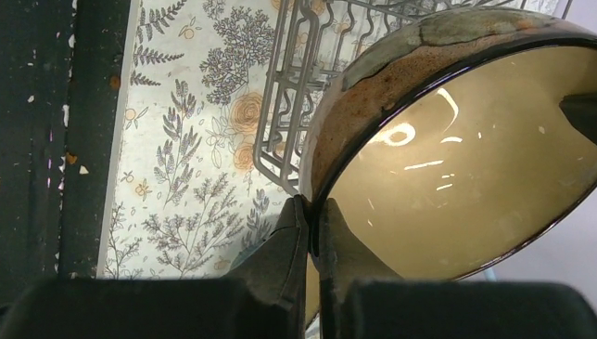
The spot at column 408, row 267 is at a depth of 191mm.
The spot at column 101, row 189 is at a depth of 308mm.
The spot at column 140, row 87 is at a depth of 293mm.
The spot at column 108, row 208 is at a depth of 318mm.
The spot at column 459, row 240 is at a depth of 197mm.
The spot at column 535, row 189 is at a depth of 183mm.
